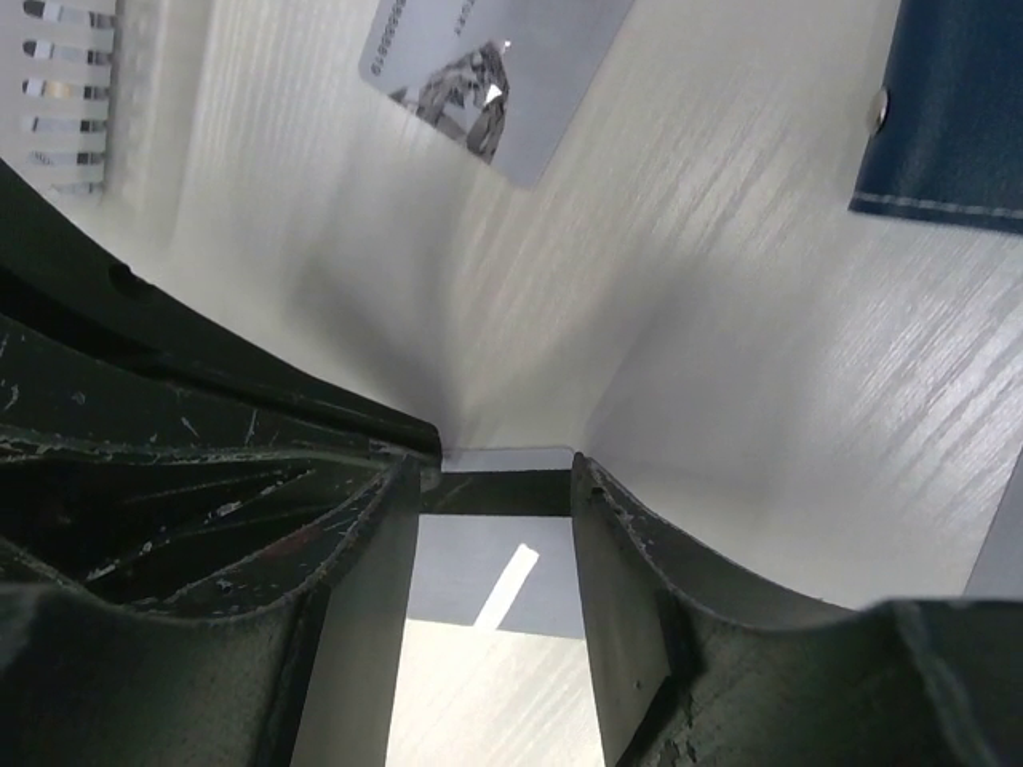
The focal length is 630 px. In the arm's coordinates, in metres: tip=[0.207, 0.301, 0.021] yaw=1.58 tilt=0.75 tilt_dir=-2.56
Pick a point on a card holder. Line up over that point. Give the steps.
Card holder: pixel (943, 160)
Where the gripper would land: (515, 458)
Offset right in the picture ≈ 0.078 m
Offset up in the picture ≈ 0.067 m
Picture right, in the arm's axes = (cos(yaw), sin(yaw)) = (cos(1.58), sin(1.58)) = (-0.009, 1.000)
Picture up, in the arm's axes = (-sin(yaw), cos(yaw)) = (-1.000, -0.009)
Move = offset right × picture right + offset up × picture up = 0.078 × (-0.009, 1.000) + 0.067 × (-1.000, -0.009) = (-0.068, 0.077) m
Goal = tip + move = (0.207, 0.301) + (-0.068, 0.077) = (0.139, 0.378) m
Distance to move = √((-0.068)² + 0.077²) = 0.103 m
Lined up before the move (within 0.02 m)? 0.103 ≥ 0.02, so no
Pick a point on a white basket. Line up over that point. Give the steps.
White basket: pixel (55, 43)
Where the gripper would land: (515, 458)
Offset right in the picture ≈ -0.122 m
Offset up in the picture ≈ 0.101 m
Picture right, in the arm's axes = (cos(yaw), sin(yaw)) = (cos(1.58), sin(1.58)) = (-0.009, 1.000)
Picture up, in the arm's axes = (-sin(yaw), cos(yaw)) = (-1.000, -0.009)
Move = offset right × picture right + offset up × picture up = -0.122 × (-0.009, 1.000) + 0.101 × (-1.000, -0.009) = (-0.100, -0.123) m
Goal = tip + move = (0.207, 0.301) + (-0.100, -0.123) = (0.107, 0.178) m
Distance to move = √((-0.100)² + (-0.123)²) = 0.159 m
Lined up before the move (within 0.02 m)? 0.159 ≥ 0.02, so no
